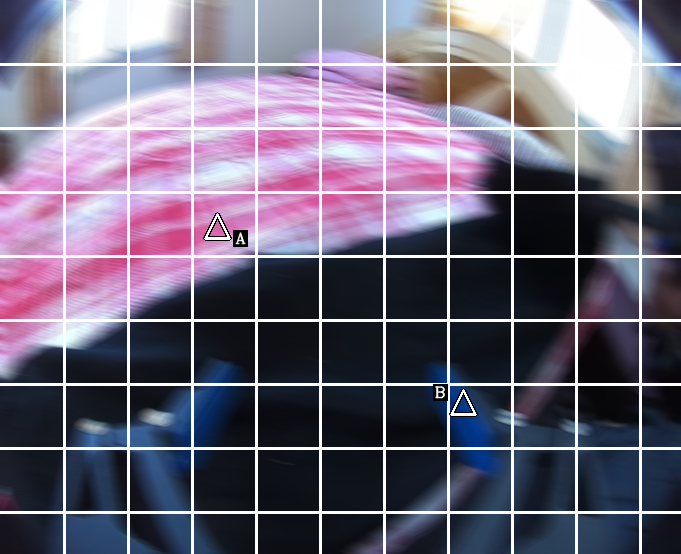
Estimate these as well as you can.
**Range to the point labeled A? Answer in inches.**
7.2 inches

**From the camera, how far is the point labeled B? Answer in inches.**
3.1 inches

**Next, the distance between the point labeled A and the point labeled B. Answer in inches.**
7.6 inches

